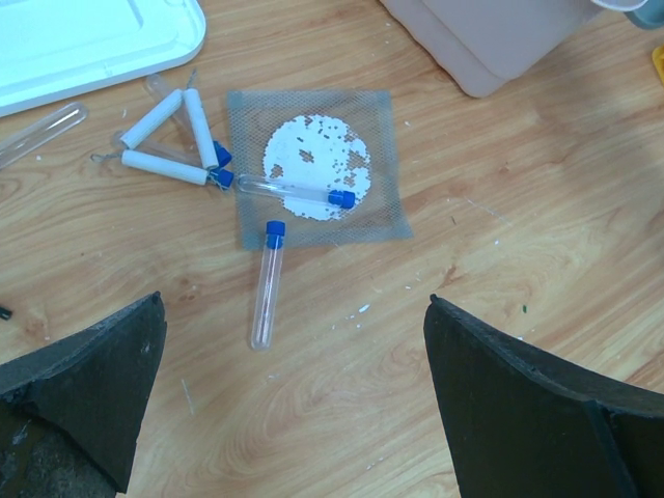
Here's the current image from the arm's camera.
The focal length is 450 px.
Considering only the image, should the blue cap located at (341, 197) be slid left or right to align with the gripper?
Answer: Left.
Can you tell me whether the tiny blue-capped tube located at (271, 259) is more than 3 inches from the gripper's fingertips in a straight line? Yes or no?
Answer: Yes.
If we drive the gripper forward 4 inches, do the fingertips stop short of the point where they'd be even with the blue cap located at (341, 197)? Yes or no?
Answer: Yes.
